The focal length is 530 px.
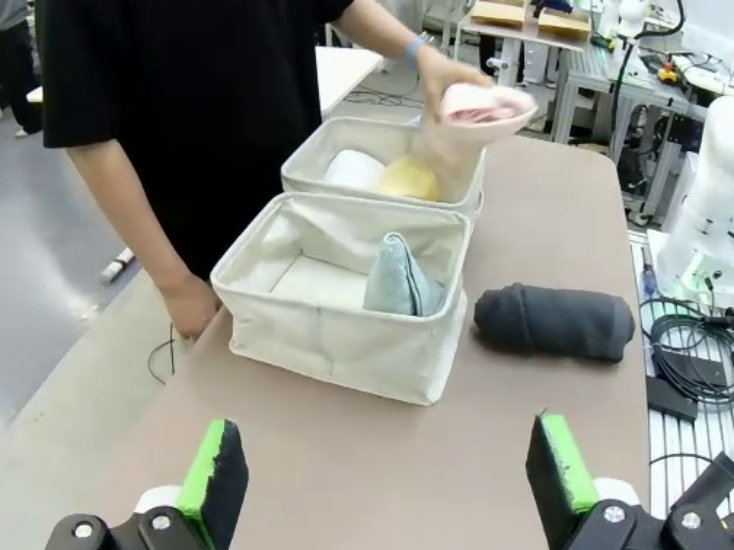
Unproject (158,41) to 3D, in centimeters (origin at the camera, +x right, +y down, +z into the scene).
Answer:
(-27.6, -30.9, 61.3)

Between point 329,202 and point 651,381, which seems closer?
point 329,202

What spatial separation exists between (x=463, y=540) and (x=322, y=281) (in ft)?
1.37

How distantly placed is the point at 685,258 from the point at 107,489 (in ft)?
3.58

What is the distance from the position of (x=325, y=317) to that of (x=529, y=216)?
0.52 m

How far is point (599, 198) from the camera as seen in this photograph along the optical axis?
3.219ft

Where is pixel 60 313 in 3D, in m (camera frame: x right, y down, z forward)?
(-1.291, 0.155, 1.962)

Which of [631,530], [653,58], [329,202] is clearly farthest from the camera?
[653,58]

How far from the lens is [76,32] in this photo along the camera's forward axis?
1.783ft

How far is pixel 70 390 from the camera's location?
5.375 feet

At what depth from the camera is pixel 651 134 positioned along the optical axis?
8.102ft

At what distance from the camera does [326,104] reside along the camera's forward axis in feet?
4.26

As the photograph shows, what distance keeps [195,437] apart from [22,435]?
1.38 meters

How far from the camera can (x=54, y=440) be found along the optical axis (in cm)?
147.6

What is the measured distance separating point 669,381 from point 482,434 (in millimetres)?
442

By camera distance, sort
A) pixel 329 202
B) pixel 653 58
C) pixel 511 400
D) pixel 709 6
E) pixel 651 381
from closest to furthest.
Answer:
pixel 511 400
pixel 329 202
pixel 651 381
pixel 709 6
pixel 653 58

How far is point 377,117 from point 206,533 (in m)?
3.38

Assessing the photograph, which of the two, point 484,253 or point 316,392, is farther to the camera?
point 484,253

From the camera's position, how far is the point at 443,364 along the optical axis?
2.079 ft

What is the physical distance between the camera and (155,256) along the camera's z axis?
759mm

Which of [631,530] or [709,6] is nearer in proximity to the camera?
[631,530]

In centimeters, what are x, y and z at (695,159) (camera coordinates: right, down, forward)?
(147.8, -53.2, 202.4)

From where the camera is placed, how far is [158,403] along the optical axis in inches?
23.56
